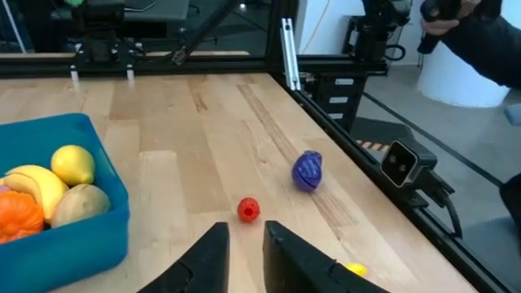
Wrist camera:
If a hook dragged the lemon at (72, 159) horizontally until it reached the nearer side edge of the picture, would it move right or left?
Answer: left
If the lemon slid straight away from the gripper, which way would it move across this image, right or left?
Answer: left
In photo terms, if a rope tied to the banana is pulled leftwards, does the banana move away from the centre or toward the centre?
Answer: away from the centre
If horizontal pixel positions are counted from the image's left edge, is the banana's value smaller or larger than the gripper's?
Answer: smaller
